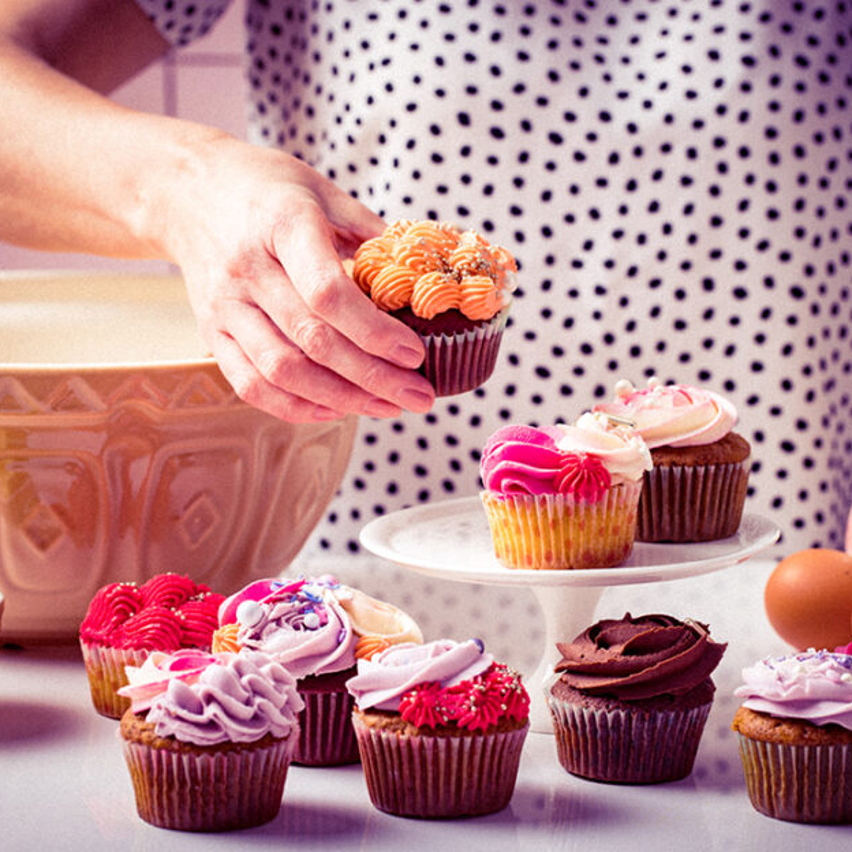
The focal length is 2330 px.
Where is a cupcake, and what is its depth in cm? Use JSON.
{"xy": [314, 650], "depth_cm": 95.7}
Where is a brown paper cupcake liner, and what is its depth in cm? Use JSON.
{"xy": [440, 772], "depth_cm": 89.7}
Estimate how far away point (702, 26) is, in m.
1.39
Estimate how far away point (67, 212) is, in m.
1.24
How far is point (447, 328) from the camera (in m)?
1.03
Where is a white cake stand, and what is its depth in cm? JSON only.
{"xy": [556, 591], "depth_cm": 100.2}
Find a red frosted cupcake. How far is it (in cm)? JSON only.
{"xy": [438, 729], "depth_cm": 91.3}
